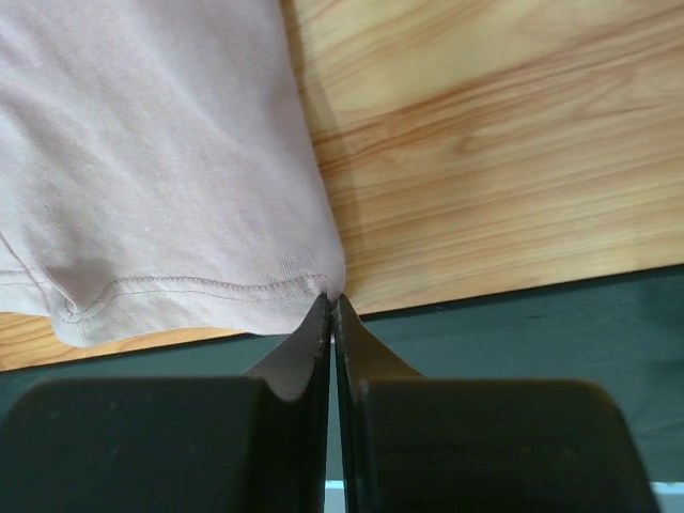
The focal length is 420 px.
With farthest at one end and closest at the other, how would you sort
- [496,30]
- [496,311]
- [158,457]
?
[496,311] → [496,30] → [158,457]

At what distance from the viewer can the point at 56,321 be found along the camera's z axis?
0.177m

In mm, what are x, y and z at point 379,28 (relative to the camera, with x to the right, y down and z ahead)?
(10, -53, 96)

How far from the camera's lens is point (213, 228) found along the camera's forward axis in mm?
134

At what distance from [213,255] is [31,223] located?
0.070m

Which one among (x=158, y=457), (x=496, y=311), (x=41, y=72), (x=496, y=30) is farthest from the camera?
(x=496, y=311)

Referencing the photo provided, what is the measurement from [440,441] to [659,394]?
163mm

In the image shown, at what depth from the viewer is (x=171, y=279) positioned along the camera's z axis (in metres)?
0.154

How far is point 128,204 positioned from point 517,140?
121mm

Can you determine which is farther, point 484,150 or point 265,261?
point 265,261

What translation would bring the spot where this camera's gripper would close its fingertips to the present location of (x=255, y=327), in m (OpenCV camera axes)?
(-0.030, 0.008, 0.010)

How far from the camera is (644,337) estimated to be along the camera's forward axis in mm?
133

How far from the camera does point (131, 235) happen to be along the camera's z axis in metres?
0.146

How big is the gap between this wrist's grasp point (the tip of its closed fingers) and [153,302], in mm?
73

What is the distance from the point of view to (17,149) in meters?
0.131

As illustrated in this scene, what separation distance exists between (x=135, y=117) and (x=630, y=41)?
0.123 meters

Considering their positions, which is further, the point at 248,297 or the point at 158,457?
the point at 248,297

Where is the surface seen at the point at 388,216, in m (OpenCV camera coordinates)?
(0.016, -0.012, 0.126)

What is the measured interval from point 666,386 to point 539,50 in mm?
127

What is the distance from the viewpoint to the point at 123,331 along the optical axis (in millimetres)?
180

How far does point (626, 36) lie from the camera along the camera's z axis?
0.087 m

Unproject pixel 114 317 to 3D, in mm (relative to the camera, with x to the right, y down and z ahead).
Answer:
(-94, 27, 173)

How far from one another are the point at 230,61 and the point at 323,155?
34 millimetres

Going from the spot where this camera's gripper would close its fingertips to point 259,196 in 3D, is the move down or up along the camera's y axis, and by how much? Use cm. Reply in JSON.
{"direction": "up", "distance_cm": 3.8}

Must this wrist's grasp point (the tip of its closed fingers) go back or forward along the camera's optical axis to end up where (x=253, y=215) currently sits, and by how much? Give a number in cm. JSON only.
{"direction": "back", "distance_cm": 2.2}

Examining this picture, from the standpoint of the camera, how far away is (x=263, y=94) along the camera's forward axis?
0.103m
